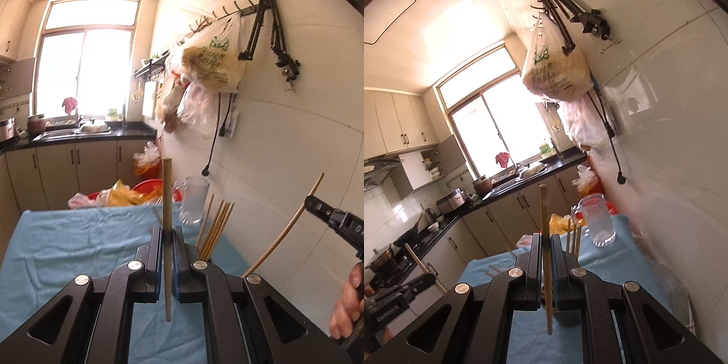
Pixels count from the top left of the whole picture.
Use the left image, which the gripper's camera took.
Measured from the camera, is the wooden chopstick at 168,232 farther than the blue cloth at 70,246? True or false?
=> false
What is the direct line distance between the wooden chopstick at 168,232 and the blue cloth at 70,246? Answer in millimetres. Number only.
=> 428
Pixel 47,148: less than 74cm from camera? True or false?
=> false
